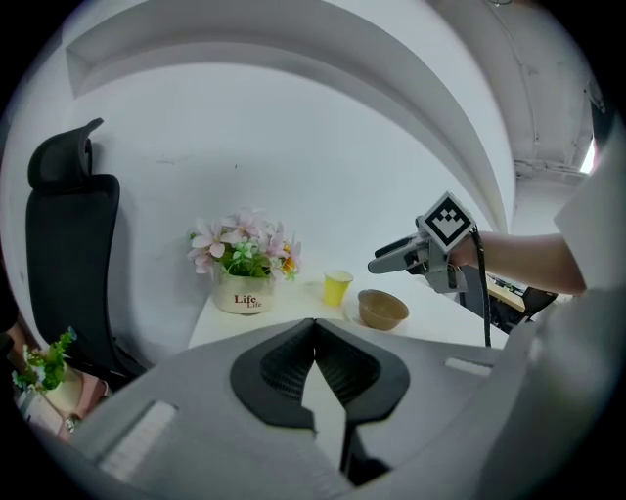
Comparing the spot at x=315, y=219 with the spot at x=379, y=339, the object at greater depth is the spot at x=315, y=219.
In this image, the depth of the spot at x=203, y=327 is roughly 20.3cm.
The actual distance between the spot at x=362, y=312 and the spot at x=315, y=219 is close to 25.0cm.
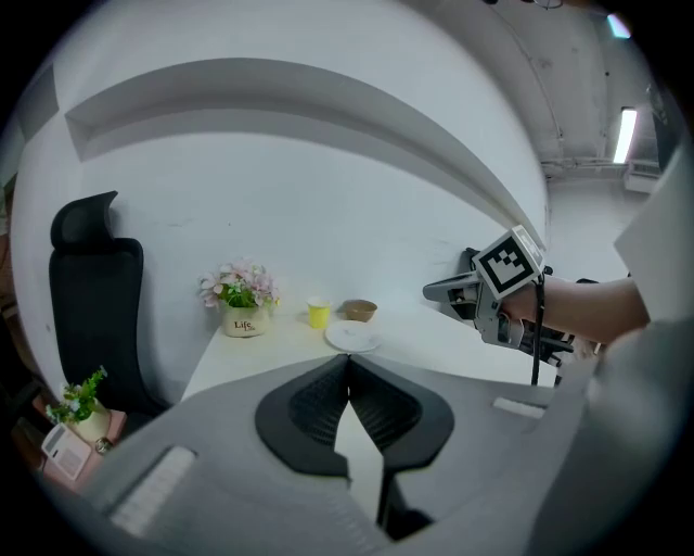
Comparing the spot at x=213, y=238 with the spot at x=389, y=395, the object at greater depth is the spot at x=213, y=238.
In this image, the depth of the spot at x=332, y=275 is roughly 55.8cm.
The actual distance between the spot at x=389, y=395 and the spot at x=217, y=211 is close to 55.4cm.
